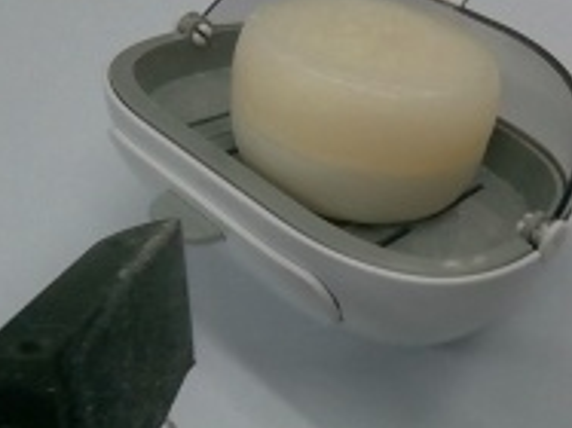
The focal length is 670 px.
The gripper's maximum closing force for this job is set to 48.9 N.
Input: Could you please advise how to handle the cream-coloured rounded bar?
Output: Grip it gently but securely around its sides, as it may be slippery.
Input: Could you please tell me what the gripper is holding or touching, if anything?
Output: The gripper does not appear to be holding anything.
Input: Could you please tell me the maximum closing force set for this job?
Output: 48.9 N
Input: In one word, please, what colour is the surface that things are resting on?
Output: White
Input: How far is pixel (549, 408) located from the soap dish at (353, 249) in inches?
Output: approximately 2.9 inches
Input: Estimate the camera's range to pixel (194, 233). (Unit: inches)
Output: approximately 6.4 inches
